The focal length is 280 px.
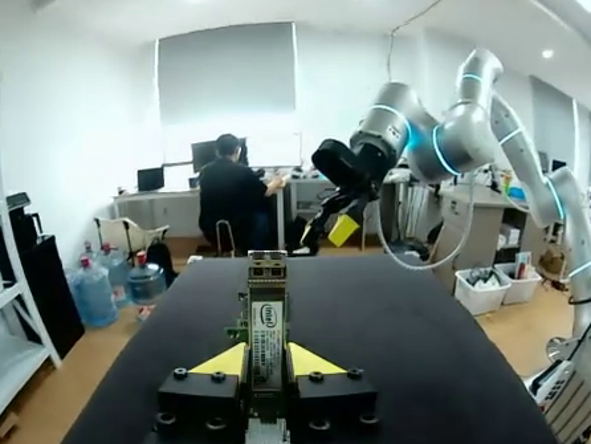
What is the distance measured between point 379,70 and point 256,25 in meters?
1.50

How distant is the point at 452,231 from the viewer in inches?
74.75

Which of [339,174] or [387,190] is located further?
[387,190]

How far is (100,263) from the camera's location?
1662mm

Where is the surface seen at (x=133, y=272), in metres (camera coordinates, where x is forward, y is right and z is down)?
(1.535, -1.026, 0.311)

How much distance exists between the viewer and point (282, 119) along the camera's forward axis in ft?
9.67

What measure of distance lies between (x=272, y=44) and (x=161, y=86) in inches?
55.09

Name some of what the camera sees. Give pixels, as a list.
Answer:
- slim metal optical module (267,313)

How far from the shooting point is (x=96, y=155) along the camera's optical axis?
7.050ft

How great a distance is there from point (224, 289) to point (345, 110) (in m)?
2.80

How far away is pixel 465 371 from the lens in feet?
1.13

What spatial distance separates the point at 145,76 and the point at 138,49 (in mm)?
427

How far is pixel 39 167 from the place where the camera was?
1412 mm

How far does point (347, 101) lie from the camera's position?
9.554 feet

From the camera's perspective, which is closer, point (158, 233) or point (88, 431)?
point (88, 431)

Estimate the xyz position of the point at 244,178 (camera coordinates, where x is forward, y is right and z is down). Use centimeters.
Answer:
(198.1, -36.5, -31.9)

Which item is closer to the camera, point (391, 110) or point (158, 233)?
point (391, 110)

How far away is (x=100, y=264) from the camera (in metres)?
1.63
